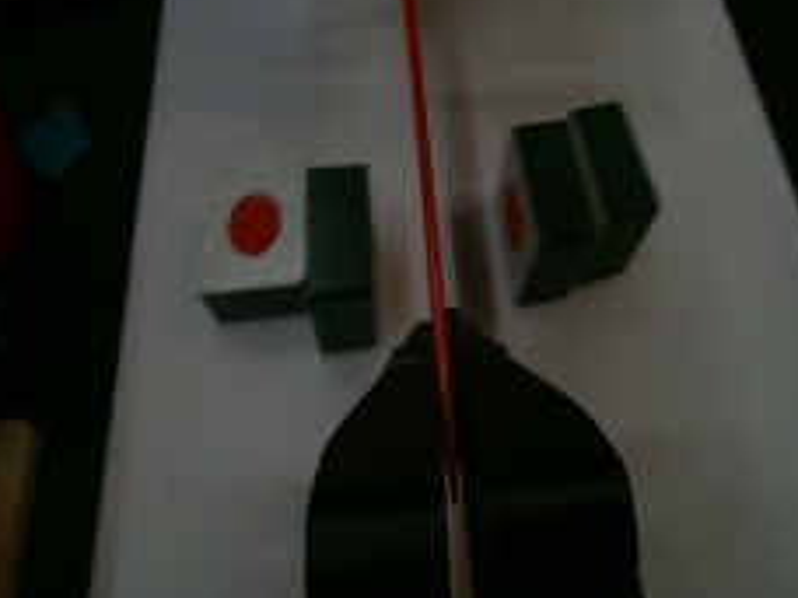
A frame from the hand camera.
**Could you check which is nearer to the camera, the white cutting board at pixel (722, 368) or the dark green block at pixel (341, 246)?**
dark green block

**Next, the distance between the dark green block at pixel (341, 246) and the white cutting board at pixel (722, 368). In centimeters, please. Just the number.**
13

